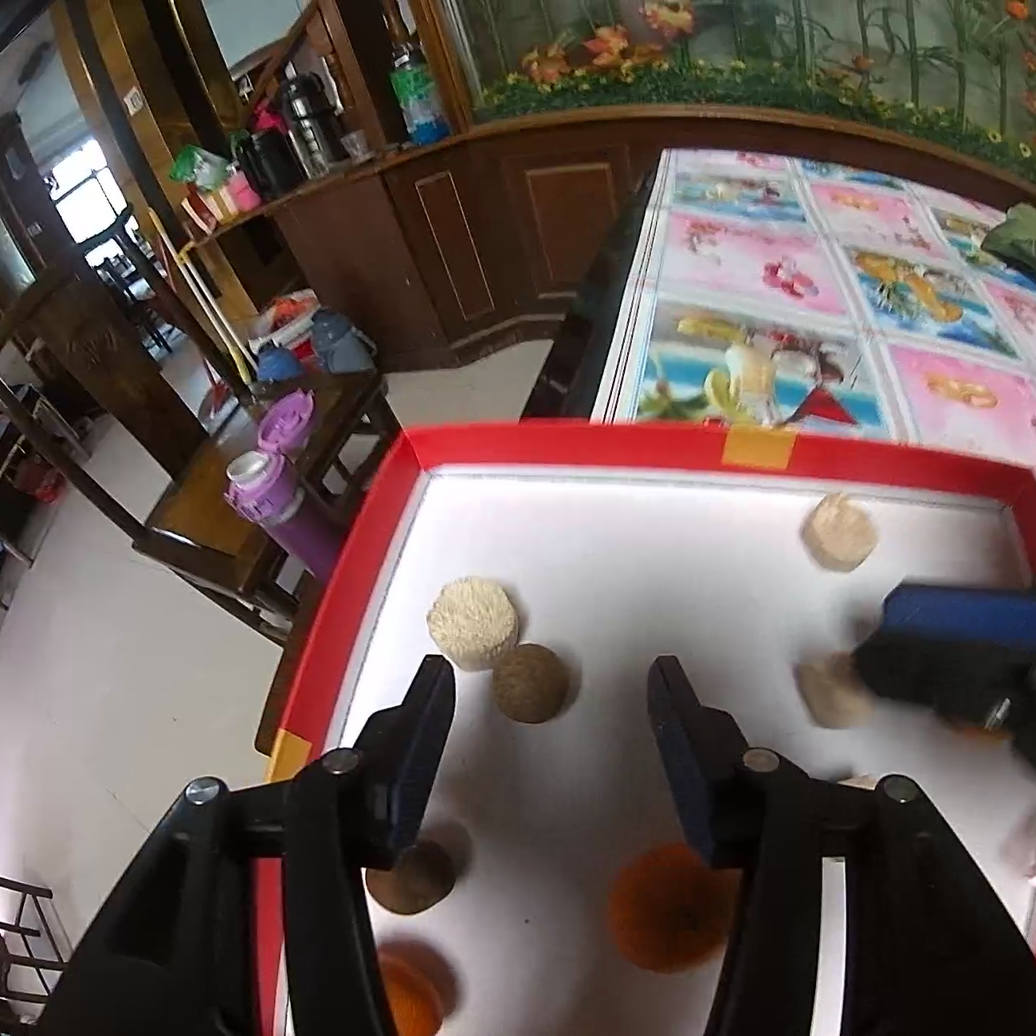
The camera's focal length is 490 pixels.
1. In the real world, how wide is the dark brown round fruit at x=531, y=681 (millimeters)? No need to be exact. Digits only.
22
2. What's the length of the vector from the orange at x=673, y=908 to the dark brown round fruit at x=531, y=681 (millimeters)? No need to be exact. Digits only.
72
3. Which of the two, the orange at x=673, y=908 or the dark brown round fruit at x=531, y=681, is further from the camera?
dark brown round fruit
